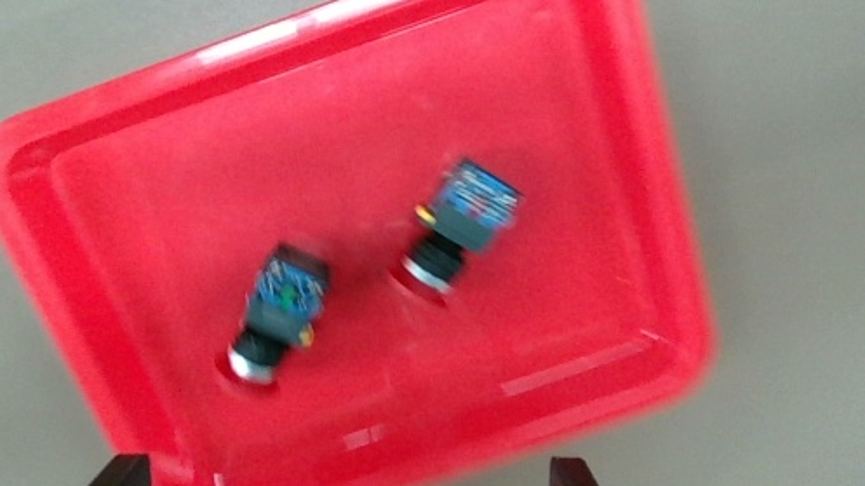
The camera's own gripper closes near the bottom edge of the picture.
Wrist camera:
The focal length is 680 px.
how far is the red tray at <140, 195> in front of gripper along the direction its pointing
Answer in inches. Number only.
8.0
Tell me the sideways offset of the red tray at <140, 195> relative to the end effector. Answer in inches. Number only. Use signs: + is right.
-5.0
